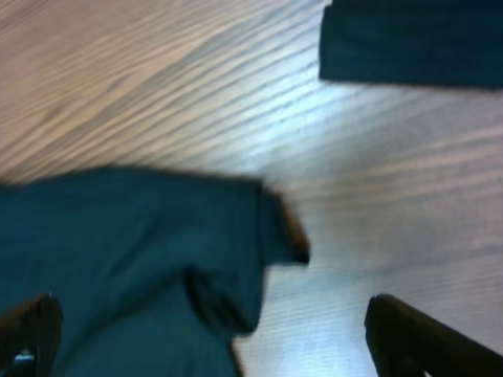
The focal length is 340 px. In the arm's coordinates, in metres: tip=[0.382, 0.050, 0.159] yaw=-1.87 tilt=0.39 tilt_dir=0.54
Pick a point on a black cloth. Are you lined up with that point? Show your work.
Black cloth: at (465, 43)
Spot straight below the gripper: (280, 197)
Offset right in the image ≈ 0.104 m
Offset up in the image ≈ 0.100 m
Image right, in the arm's axes = (cos(yaw), sin(yaw)) = (cos(-1.87), sin(-1.87)) = (-0.295, -0.956)
Image up, in the arm's axes = (-sin(yaw), cos(yaw)) = (0.956, -0.295)
Move = offset right × image right + offset up × image up = 0.104 × (-0.295, -0.956) + 0.100 × (0.956, -0.295) = (0.065, -0.129) m
Target = tip + move = (0.382, 0.050) + (0.065, -0.129) = (0.447, -0.079) m
Distance to move = √(0.065² + (-0.129)²) = 0.144 m
Lined up (within 0.02 m)? 0.144 ≥ 0.02, so no
